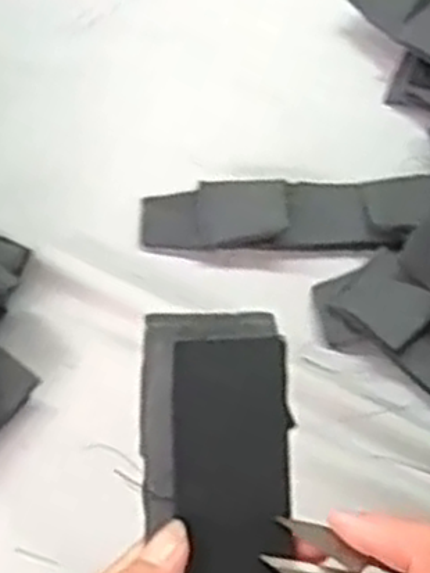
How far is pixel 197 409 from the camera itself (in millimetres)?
327

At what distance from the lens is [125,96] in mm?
663

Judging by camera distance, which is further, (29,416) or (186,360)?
(29,416)

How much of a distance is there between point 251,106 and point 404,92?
10.0cm

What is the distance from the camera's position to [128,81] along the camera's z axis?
26.20 inches

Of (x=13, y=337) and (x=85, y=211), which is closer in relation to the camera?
(x=13, y=337)

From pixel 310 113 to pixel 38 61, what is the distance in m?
0.180

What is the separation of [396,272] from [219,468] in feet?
0.827

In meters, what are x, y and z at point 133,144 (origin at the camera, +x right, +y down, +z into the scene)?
(-0.052, -0.091, 0.657)

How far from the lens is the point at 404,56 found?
65.1 centimetres

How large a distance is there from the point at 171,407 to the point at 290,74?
385mm

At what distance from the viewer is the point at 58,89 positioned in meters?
0.664

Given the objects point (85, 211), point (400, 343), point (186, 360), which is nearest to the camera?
point (186, 360)

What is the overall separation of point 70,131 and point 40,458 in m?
0.236

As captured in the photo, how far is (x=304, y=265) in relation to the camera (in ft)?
1.872

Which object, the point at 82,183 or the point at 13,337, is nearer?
the point at 13,337

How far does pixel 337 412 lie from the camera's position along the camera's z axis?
515mm

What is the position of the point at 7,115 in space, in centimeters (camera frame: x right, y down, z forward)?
(-13.1, -10.8, 65.7)

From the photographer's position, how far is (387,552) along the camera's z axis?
0.953 ft

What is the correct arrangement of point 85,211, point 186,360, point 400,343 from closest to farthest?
point 186,360 → point 400,343 → point 85,211

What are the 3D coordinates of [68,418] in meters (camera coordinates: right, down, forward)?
(-0.076, 0.069, 0.526)

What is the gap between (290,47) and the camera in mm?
668

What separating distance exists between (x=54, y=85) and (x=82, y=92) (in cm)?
1.8
